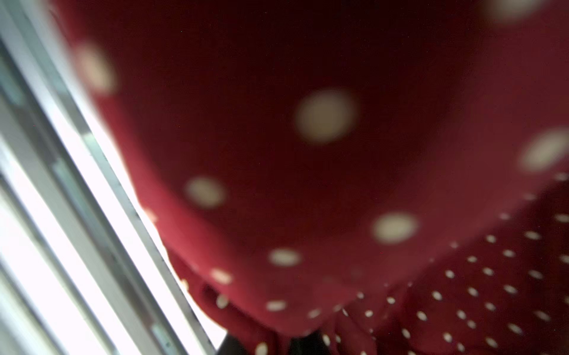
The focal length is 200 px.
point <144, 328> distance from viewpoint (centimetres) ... 11.5
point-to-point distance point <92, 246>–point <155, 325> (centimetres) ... 5.5
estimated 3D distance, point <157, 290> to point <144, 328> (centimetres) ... 2.0
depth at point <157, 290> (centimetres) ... 11.8
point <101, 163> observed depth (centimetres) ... 10.6
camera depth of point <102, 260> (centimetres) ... 10.7
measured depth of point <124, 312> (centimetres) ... 11.2
